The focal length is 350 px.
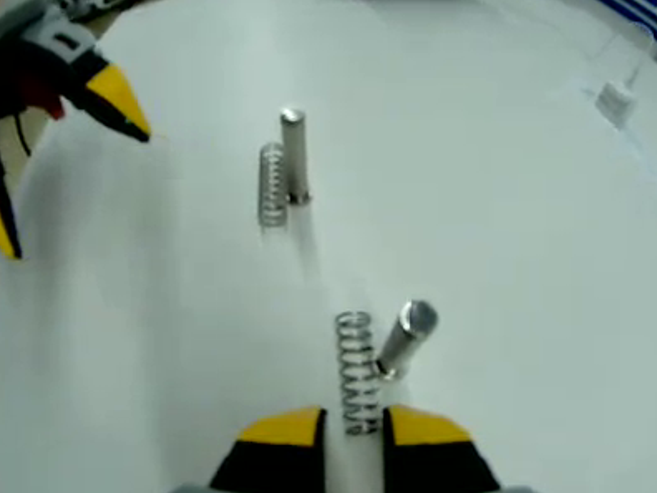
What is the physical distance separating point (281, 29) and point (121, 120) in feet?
0.895

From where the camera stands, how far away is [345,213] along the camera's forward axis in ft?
0.620

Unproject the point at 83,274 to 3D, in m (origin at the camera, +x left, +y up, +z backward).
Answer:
(0.143, -0.016, -0.167)

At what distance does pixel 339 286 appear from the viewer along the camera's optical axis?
165mm

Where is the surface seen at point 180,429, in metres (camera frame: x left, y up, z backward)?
(0.065, -0.078, -0.126)

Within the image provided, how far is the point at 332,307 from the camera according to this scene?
0.159 metres

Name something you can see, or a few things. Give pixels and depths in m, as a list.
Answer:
- upright pin (403,329): 0.095 m
- spring (354,369): 0.142 m

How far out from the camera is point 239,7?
39.1 cm

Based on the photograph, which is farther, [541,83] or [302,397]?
[541,83]

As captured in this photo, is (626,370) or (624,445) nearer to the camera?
(624,445)

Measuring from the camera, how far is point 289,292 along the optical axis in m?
0.163

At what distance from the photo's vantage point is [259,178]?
0.650ft

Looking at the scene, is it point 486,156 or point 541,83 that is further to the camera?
point 541,83

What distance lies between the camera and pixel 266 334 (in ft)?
0.497

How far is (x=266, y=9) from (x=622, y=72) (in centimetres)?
56.5

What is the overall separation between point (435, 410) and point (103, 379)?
0.155 m

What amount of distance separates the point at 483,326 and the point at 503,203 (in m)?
0.084

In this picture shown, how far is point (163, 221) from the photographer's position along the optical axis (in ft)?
0.612
